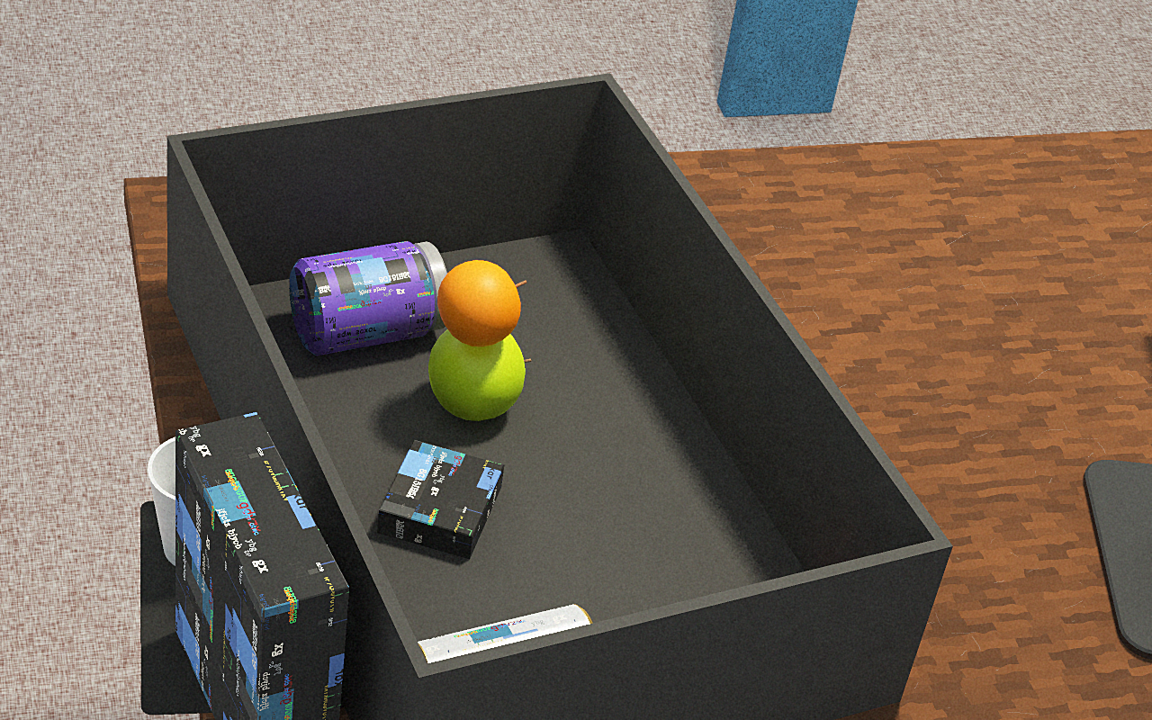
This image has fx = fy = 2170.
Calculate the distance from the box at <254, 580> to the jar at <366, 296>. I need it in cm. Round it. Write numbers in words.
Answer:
Forty-seven centimetres.
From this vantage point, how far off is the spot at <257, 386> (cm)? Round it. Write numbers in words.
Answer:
One hundred sixty-four centimetres.
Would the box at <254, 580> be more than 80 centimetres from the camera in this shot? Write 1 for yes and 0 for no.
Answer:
1
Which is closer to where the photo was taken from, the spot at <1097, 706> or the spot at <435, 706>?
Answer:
The spot at <435, 706>.
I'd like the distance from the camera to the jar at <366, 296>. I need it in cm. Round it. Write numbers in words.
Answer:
One hundred eighty centimetres.
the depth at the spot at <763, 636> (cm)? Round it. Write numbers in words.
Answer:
One hundred fifty centimetres.
